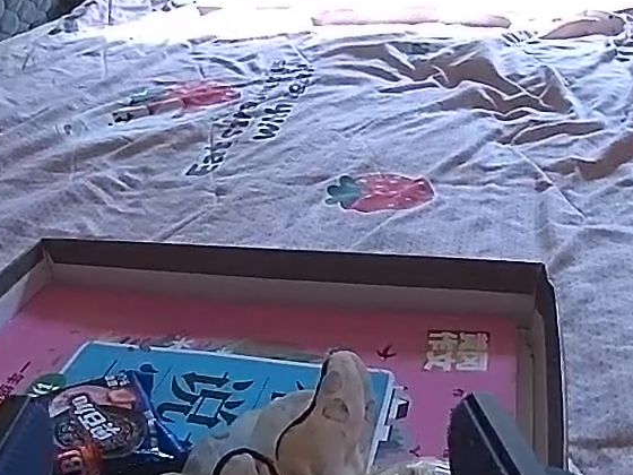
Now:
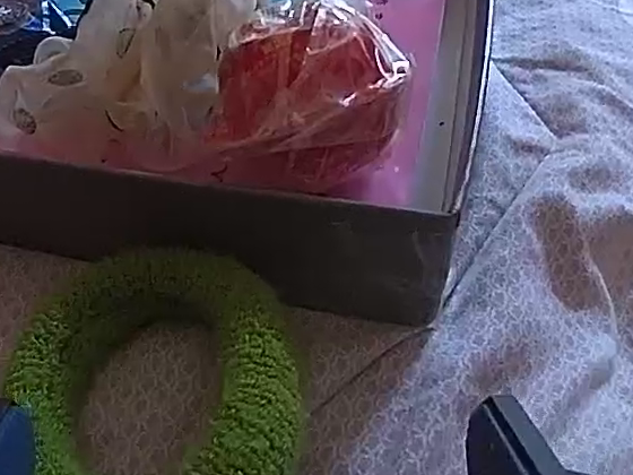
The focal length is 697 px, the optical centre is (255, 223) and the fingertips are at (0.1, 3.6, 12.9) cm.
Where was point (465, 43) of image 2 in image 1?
[537, 425]
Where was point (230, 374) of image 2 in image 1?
out of view
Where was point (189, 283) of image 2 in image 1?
out of view
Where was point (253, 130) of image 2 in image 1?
out of view
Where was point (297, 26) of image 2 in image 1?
out of view
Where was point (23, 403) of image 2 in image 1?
out of view
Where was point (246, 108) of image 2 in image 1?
out of view
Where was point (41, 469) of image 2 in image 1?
out of view
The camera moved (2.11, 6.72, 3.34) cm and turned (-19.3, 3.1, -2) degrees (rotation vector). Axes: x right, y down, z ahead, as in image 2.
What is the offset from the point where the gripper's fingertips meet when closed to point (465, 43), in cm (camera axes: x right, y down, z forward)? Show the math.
In image 1: (537, 425)
Lens distortion: too large to triangulate
Depth ≈ 24.1 cm
Right of the camera ≈ 7.7 cm
Down from the camera ≈ -6.6 cm
Offset = (right, down, depth) - fingertips = (7.7, -6.6, 24.1) - (0.1, 3.6, 12.9) = (7.6, -10.2, 11.2) cm
Between the fingers? no
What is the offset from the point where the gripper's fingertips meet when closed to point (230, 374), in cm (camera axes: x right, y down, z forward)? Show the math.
In image 1: out of view, so can't triangulate
Depth ≈ 13.7 cm
Right of the camera = (x - centre x) * depth / focal length = (230 - 255) * 13.7 / 697 = -0.5 cm
Down from the camera = (y - centre y) * depth / focal length = (374 - 223) * 13.7 / 697 = 3.0 cm
Offset = (right, down, depth) - fingertips = (-0.5, 3.0, 13.7) - (0.1, 3.6, 12.9) = (-0.6, -0.6, 0.8) cm
Between the fingers? maybe
